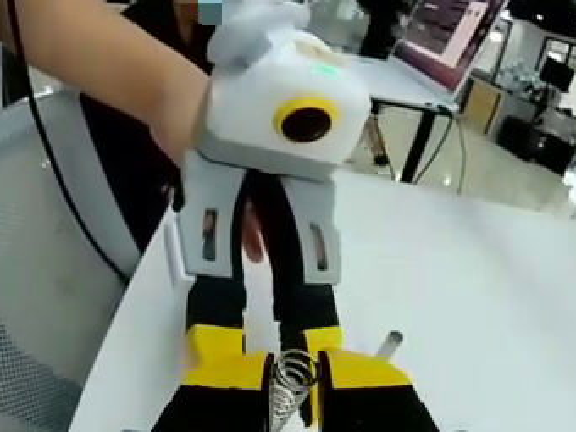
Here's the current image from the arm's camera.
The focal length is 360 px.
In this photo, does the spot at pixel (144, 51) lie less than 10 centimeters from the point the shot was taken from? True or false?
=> False.
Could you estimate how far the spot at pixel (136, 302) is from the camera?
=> Estimated at 28.6 centimeters.
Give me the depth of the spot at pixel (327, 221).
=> Its depth is about 19.1 centimeters.
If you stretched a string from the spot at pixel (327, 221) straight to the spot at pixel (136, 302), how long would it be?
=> Roughly 19.4 centimeters.
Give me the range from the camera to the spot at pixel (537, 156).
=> Roughly 396.4 centimeters.
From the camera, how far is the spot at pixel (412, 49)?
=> That's 73.5 centimeters.
